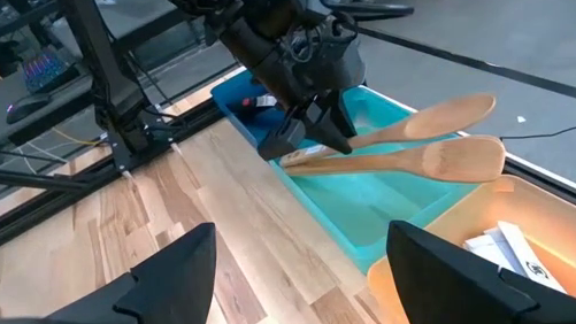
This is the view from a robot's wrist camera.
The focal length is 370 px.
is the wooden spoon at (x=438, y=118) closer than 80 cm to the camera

yes

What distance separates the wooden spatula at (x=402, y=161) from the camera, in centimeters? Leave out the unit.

43.2

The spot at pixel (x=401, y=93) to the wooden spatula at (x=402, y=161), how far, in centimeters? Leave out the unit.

170.6

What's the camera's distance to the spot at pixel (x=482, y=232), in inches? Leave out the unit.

16.1

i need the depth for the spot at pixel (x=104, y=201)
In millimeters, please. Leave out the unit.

676

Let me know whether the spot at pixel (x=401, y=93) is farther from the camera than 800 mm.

yes

